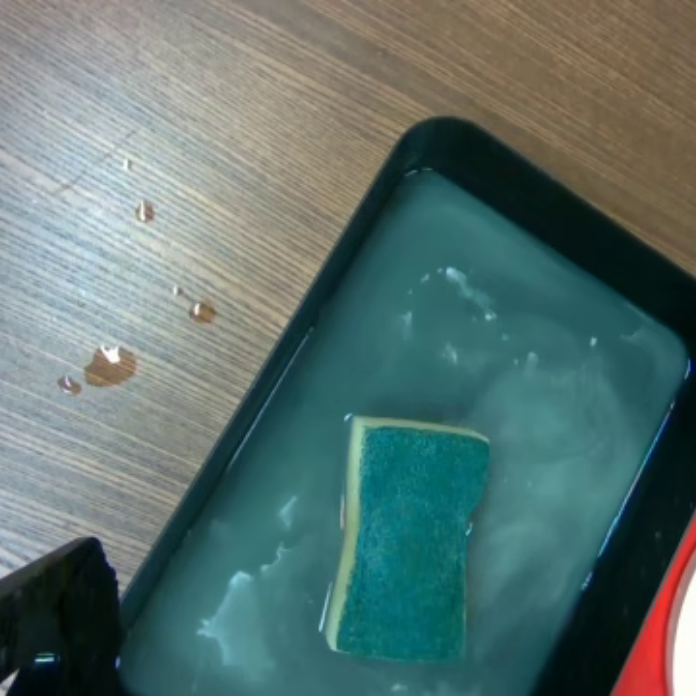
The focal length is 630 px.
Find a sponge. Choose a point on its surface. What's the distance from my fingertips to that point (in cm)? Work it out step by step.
Where the fingertips would meet: pixel (421, 571), depth ≈ 9.5 cm
Sponge: pixel (416, 472), depth ≈ 24.9 cm
Ahead = object depth - fingertip depth = 24.9 - 9.5 = 15.4 cm
Right of the fingertips ≈ -0.3 cm
Down from the fingertips ≈ 1.5 cm
Total distance = √(ahead² + right² + down²) = √(15.4² + (-0.3)² + 1.5²) = 15.5 cm
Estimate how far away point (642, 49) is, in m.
0.323
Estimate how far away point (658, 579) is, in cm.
26.2
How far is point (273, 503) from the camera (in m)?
0.263
